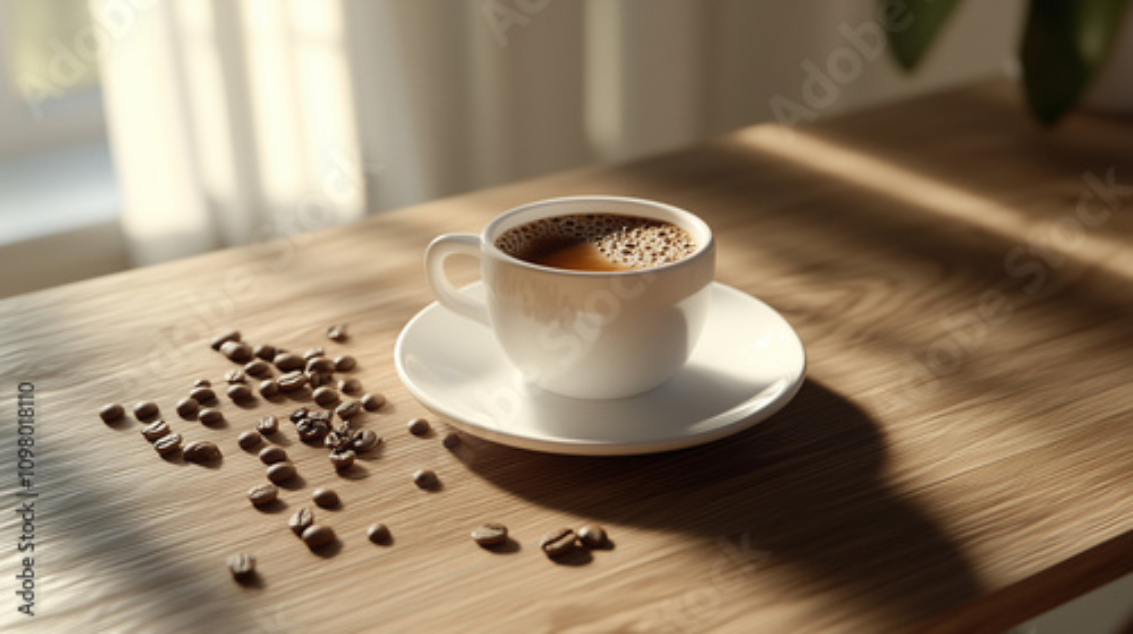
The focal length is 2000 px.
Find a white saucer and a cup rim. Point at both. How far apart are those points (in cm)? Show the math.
White saucer: pixel (631, 424), depth ≈ 71.3 cm
Cup rim: pixel (633, 202), depth ≈ 76.8 cm
Offset across the image ≈ 8.3 cm
Depth offset = 76.8 - 71.3 = 5.5 cm
Straight-line distance = √(offset across the image² + depth offset²) = √(8.3² + 5.5²) = 10.0 cm
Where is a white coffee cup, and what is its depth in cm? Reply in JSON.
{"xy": [585, 304], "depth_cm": 70.2}
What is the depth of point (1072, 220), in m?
0.92
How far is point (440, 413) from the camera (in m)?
0.71
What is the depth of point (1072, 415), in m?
0.74
